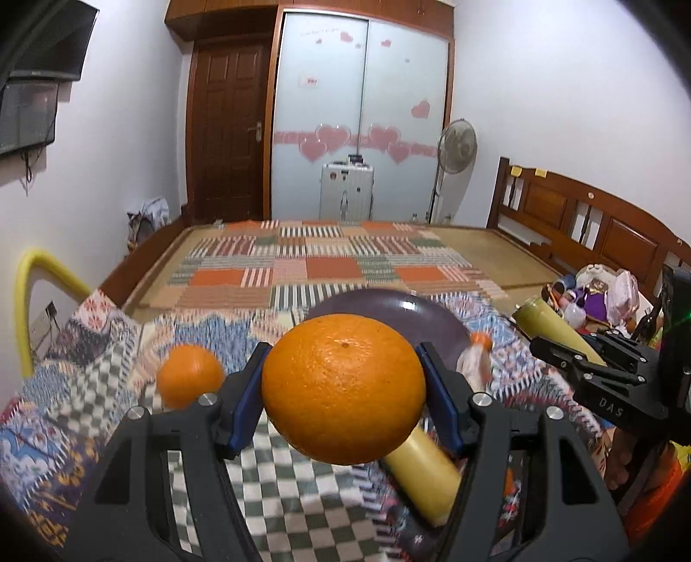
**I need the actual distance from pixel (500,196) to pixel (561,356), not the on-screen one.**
172.0 centimetres

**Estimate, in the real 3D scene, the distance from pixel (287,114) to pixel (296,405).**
216.2 centimetres

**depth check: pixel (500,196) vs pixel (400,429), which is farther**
pixel (500,196)

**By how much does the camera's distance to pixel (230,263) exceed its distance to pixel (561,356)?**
72.8 centimetres

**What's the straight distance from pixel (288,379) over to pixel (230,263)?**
88.6 centimetres

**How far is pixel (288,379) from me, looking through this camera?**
7.9 centimetres

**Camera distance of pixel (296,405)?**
7.4 centimetres

